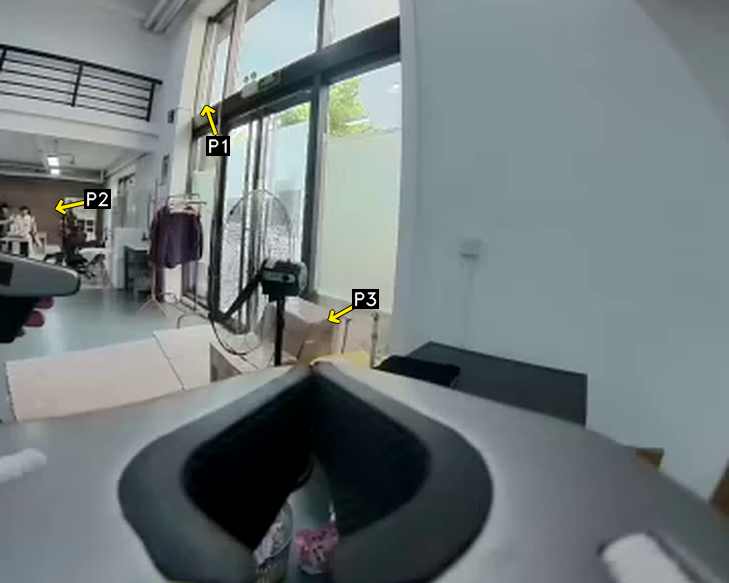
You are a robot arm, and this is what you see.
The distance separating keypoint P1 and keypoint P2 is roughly 3.54 m.
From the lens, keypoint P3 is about 1.98 m away.
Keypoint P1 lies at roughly 3.32 m from the camera.
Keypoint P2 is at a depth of 3.65 m.
